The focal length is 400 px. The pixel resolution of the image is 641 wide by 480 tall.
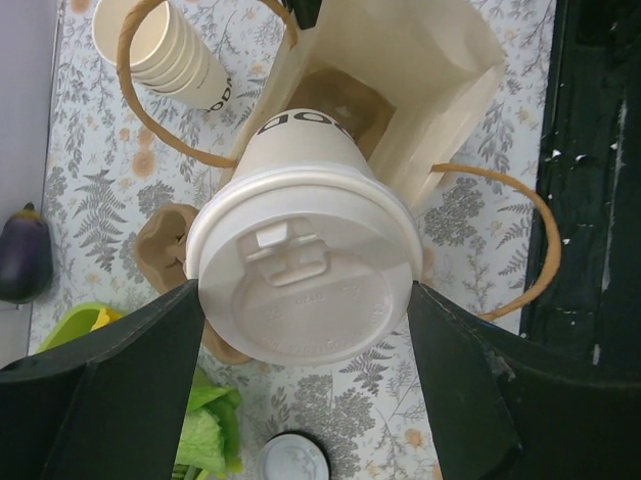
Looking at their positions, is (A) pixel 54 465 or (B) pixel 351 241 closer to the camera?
(A) pixel 54 465

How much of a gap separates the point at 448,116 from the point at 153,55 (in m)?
0.285

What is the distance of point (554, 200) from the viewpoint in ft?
1.481

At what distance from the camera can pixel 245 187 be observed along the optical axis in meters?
0.129

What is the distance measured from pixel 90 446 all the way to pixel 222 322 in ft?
0.253

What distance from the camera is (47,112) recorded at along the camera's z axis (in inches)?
24.95

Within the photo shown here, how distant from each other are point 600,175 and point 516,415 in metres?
0.468

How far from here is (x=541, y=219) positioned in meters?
0.453

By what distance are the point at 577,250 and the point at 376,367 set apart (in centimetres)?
26.2

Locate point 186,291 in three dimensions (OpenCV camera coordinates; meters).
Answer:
(-0.043, 0.017, 0.128)

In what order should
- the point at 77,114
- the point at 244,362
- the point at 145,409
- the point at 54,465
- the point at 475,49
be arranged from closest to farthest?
the point at 54,465
the point at 145,409
the point at 475,49
the point at 244,362
the point at 77,114

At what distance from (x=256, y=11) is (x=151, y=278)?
38.4cm

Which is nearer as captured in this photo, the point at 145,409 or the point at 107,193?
the point at 145,409

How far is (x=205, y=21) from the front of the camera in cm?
56.3

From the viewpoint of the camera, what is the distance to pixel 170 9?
0.375m

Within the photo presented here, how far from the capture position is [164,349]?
0.344ft

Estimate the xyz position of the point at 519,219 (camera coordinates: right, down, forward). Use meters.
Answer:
(0.226, -0.024, 0.458)

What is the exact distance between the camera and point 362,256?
0.440ft

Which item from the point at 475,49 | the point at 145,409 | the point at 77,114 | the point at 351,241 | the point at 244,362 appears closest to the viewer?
the point at 145,409

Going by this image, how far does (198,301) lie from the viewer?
0.452ft

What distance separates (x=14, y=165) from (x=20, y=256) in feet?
0.473

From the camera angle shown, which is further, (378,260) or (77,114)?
(77,114)

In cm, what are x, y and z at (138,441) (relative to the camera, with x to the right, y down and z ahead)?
(-4.2, 4.6, 9.0)
